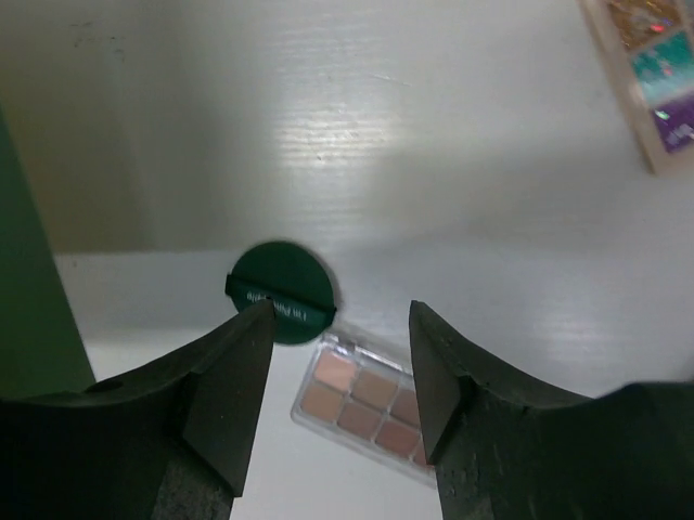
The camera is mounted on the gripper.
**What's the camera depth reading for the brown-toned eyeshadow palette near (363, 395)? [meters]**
0.209 m

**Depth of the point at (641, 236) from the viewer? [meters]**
0.164 m

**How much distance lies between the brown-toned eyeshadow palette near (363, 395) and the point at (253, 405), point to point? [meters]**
0.098 m

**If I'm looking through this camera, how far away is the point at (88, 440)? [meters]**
0.050 m

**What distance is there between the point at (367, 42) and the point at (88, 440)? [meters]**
0.159 m

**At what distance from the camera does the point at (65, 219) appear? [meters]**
0.218 m

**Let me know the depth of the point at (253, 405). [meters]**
0.121 m

